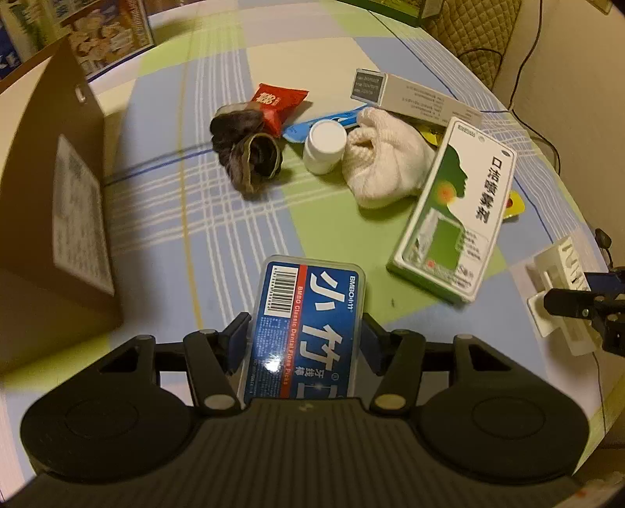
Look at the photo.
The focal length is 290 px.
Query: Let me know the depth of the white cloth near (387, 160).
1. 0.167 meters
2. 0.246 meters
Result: 1.
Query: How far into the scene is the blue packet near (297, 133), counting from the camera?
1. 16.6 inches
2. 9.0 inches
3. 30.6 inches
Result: 2.
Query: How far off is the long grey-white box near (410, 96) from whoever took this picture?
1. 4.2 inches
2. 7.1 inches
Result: 2.
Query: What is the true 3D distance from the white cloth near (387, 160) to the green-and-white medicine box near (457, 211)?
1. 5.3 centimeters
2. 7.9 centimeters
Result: 1.
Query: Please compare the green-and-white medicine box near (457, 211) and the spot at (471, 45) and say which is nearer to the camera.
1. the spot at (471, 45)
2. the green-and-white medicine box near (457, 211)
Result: 2.
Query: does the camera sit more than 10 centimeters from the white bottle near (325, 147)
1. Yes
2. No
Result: 1.
